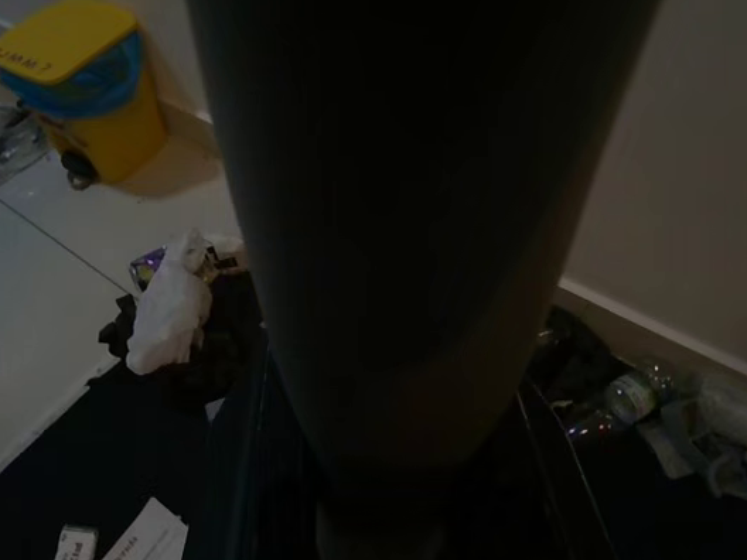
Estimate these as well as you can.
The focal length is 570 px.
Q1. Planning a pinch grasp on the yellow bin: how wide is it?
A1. 0.257m.

